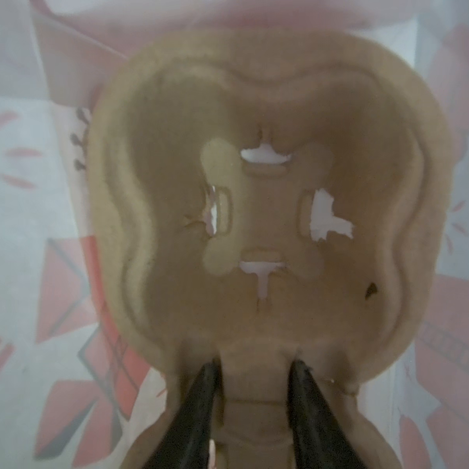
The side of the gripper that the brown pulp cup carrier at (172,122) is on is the left.
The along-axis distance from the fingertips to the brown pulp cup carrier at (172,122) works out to 0.03m.
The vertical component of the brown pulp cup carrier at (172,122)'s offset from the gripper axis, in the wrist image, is 0.08m up.
